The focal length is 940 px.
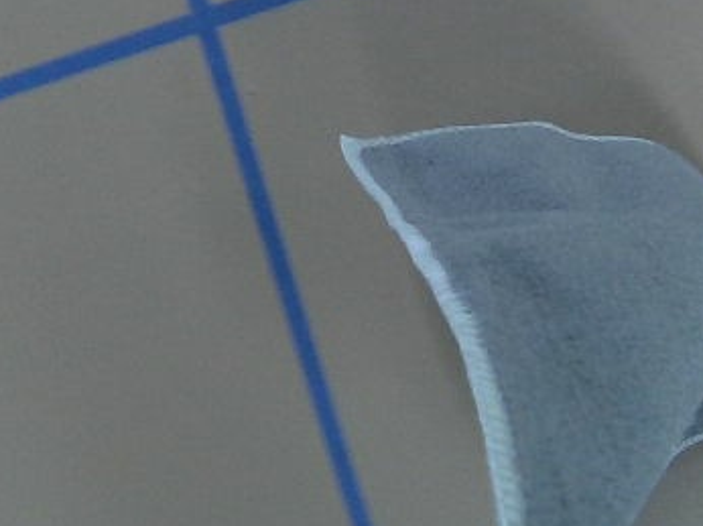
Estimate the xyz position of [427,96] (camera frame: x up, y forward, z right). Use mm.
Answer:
(75, 418, 34)

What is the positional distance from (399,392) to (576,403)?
0.248 metres

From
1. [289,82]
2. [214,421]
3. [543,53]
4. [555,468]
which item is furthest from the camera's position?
[214,421]

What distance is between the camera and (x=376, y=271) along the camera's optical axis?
1.441 ft

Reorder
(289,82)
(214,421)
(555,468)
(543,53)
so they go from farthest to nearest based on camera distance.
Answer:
1. (214,421)
2. (289,82)
3. (543,53)
4. (555,468)

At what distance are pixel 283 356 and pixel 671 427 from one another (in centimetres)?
25.4

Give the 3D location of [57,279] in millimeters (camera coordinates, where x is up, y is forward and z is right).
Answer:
(-8, 480, -146)

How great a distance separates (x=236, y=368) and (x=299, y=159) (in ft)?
0.354

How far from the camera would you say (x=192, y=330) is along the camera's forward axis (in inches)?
18.40

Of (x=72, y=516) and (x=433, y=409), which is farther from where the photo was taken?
(x=72, y=516)

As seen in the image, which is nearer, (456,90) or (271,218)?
(456,90)

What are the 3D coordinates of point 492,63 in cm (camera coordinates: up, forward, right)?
(8.8, 40.9, 6.3)

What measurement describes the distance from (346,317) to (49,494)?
0.615 ft

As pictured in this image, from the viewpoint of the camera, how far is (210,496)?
0.482 metres

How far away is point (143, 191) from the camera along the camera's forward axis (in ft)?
1.508

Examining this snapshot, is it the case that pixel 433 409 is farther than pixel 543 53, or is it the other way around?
pixel 433 409

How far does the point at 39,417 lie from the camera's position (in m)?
0.497

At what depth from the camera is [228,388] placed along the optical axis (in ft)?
1.537

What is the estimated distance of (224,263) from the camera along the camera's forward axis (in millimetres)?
457

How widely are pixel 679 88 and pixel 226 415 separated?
0.863 ft

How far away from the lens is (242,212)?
45.0 cm

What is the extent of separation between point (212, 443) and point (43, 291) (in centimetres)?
11.4

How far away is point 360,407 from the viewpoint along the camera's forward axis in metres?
0.454
